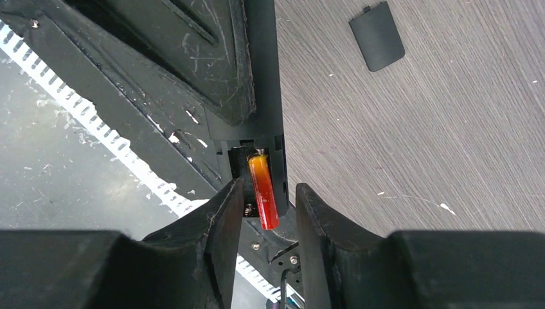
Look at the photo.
### From the camera's point of view, which is nearer: the point at (x=478, y=77) or the point at (x=398, y=223)?
[A] the point at (x=478, y=77)
[B] the point at (x=398, y=223)
A

### Estimate how far from the lens the point at (x=108, y=85) is.
[A] 0.303 meters
[B] 0.181 meters
A

### Tell me the distance from the viewpoint to the point at (x=339, y=238).
[A] 0.284 meters
[B] 0.144 meters
[C] 0.073 meters
C

